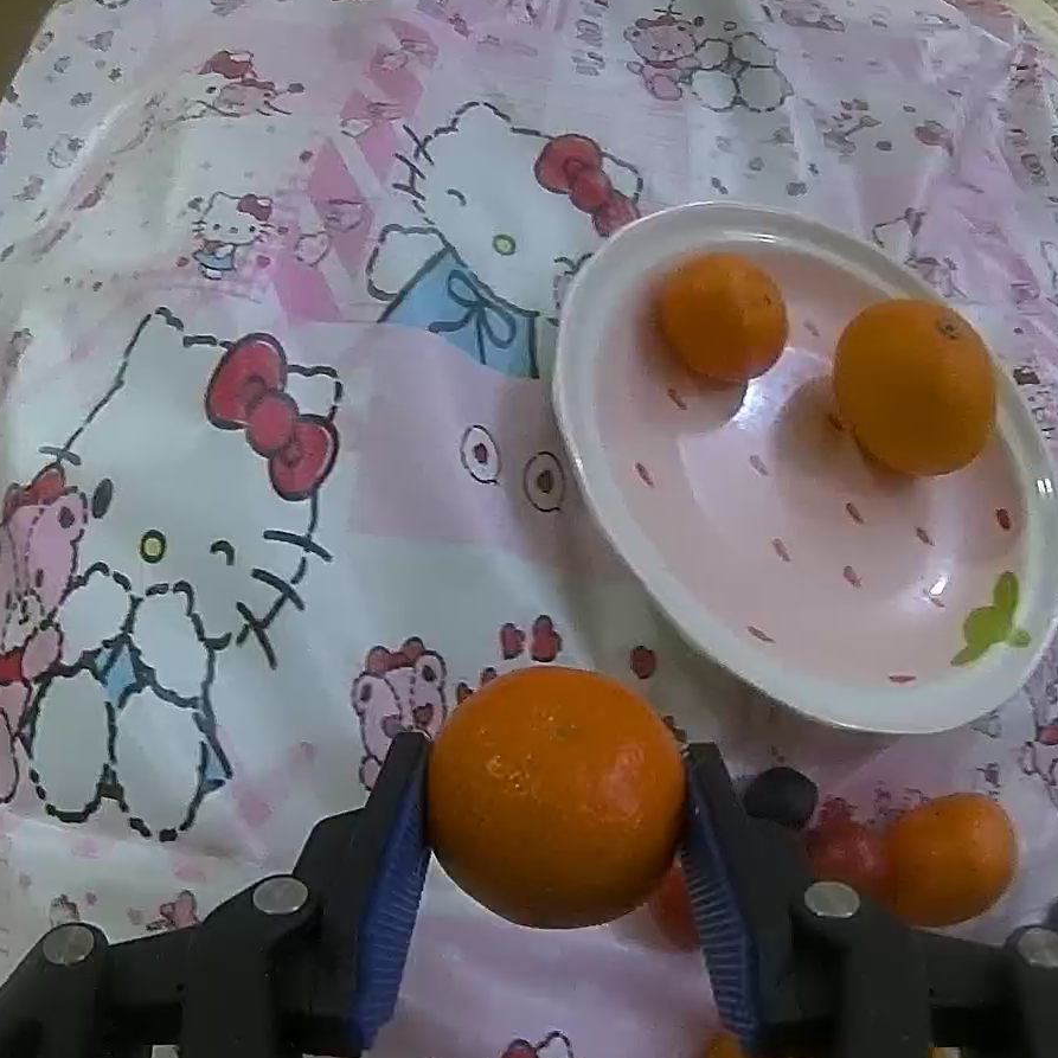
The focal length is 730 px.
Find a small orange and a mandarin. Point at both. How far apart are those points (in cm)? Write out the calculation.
Small orange: at (558, 786), depth ≈ 10.0 cm
Mandarin: at (716, 309), depth ≈ 21.5 cm
Offset in the image plane ≈ 12.4 cm
Depth offset = 21.5 − 10.0 = 11.5 cm
Total distance = √(offset in the image plane² + depth offset²) = √(12.4² + 11.5²) = 16.9 cm
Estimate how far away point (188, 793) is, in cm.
14.2
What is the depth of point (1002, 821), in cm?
17.2
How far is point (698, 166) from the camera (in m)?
0.269
